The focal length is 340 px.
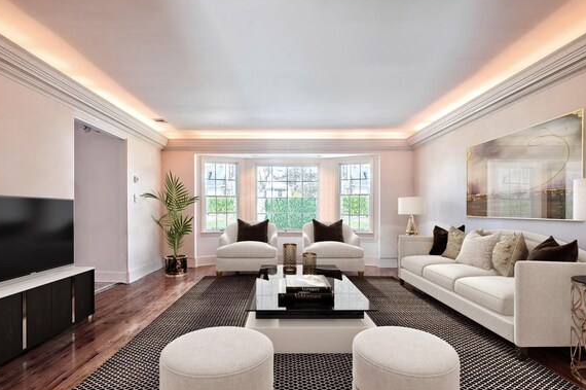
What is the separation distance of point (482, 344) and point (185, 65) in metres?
3.63

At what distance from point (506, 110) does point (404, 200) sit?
208 centimetres

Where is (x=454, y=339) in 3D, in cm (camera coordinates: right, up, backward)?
(137, -122, -299)

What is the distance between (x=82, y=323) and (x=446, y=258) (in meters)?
4.16

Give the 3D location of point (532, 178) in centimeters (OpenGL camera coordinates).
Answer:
(242, 17, -357)

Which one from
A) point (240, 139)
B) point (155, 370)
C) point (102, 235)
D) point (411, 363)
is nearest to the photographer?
point (411, 363)

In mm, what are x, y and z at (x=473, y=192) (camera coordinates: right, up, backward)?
(2365, 30, -4599)

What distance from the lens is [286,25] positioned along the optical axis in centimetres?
260

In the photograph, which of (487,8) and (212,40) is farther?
(212,40)

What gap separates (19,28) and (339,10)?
2.47m

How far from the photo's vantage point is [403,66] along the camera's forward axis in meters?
3.42

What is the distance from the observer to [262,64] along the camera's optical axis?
3.32 m

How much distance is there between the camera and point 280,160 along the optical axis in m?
7.29

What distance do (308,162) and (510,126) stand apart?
399cm

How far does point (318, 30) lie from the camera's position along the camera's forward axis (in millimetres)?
2683

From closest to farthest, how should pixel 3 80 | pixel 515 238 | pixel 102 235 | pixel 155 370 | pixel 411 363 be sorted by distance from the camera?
pixel 411 363
pixel 155 370
pixel 3 80
pixel 515 238
pixel 102 235

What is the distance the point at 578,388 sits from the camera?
87.4 inches

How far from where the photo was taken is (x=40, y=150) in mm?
3242

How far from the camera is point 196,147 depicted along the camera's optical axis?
21.4 ft

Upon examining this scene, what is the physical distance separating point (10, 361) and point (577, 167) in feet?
15.7

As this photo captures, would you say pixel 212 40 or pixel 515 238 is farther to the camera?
pixel 515 238

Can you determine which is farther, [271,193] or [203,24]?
[271,193]

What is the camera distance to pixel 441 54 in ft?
10.3
